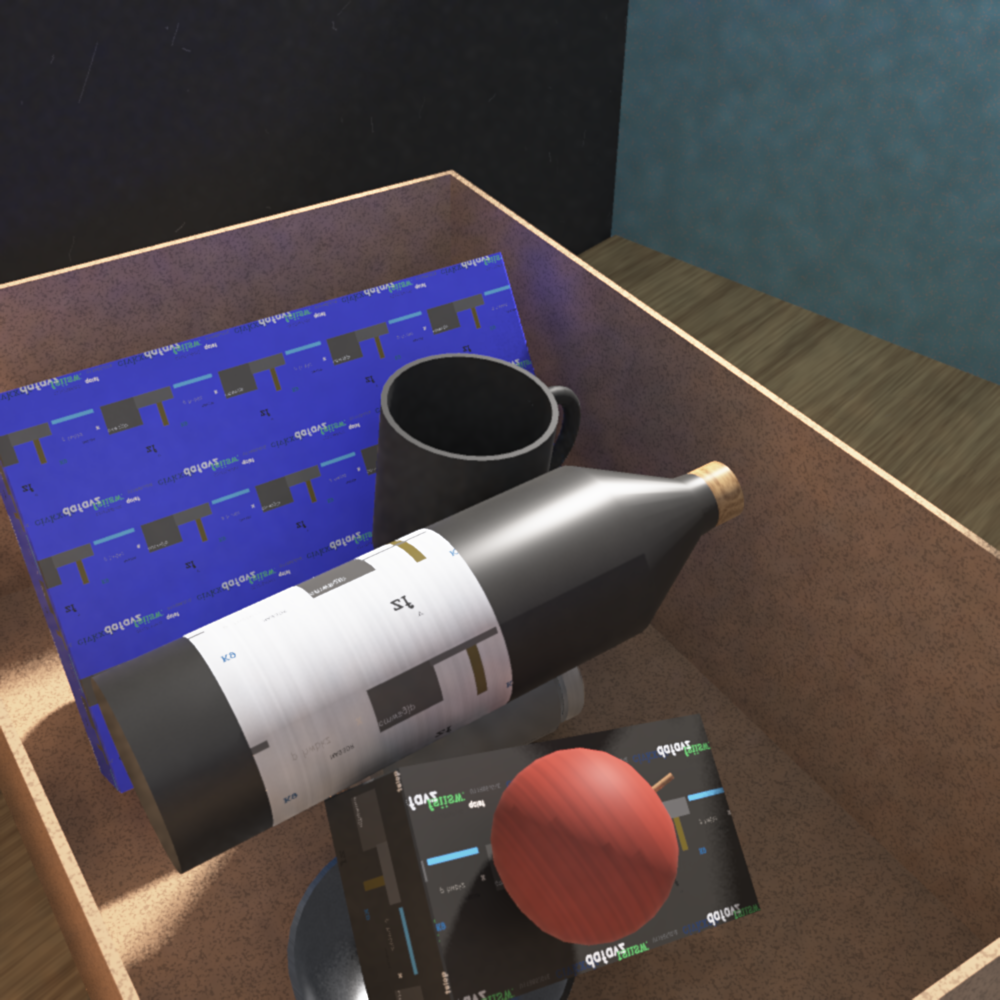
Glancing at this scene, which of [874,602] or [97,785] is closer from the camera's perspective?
[874,602]

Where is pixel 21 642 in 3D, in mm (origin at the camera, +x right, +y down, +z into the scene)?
(-305, 91, 817)

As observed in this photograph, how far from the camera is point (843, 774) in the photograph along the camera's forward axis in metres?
0.713

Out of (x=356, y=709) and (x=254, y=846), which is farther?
(x=254, y=846)

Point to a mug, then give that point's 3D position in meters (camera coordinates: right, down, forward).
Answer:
(466,424), at (-0.019, -0.042, 0.710)

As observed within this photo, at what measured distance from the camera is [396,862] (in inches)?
19.74

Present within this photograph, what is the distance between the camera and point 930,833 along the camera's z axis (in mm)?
665

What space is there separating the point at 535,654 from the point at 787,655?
221 mm

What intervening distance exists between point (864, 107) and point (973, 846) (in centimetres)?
63.5

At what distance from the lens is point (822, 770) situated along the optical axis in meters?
0.729

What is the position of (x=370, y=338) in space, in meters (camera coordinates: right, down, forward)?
(-0.073, -0.091, 0.725)

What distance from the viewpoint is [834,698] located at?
27.42 inches

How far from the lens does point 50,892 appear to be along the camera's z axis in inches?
23.94

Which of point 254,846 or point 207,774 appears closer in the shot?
point 207,774

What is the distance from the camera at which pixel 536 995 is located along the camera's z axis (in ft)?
2.015

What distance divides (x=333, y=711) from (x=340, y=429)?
0.240m

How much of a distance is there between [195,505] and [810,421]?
32.2cm

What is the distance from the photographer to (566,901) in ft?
1.514
